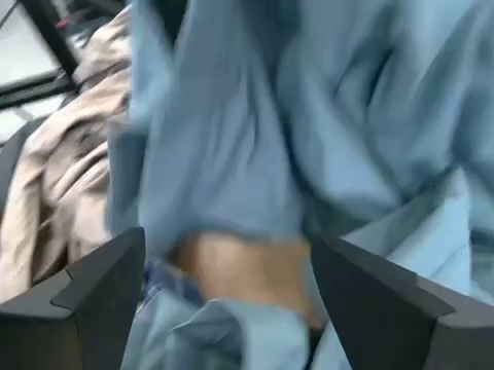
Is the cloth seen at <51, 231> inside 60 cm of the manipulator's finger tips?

Yes.

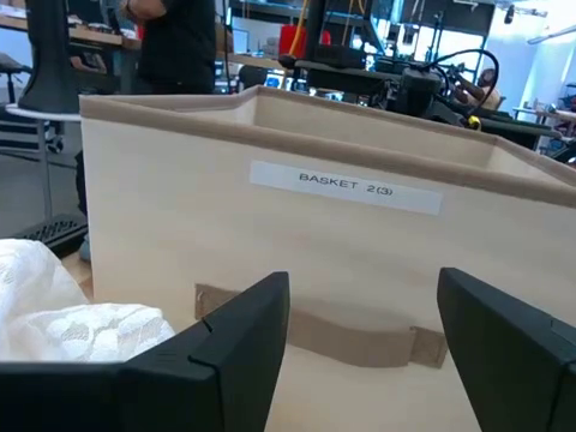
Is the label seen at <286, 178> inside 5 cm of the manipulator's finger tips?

No.

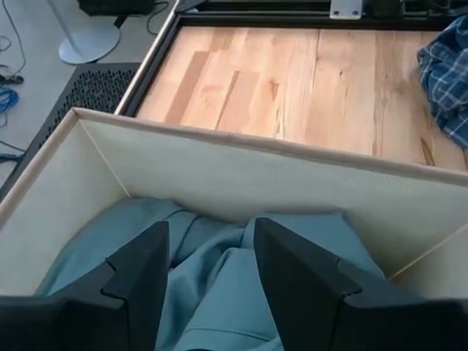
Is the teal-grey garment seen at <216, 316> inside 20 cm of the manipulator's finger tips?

Yes.

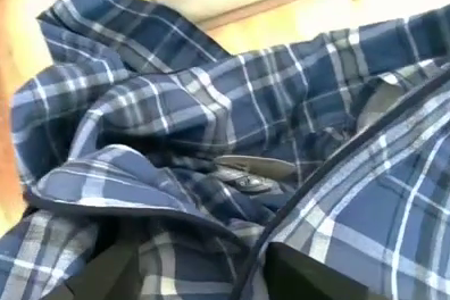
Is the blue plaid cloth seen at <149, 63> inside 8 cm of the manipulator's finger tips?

No.

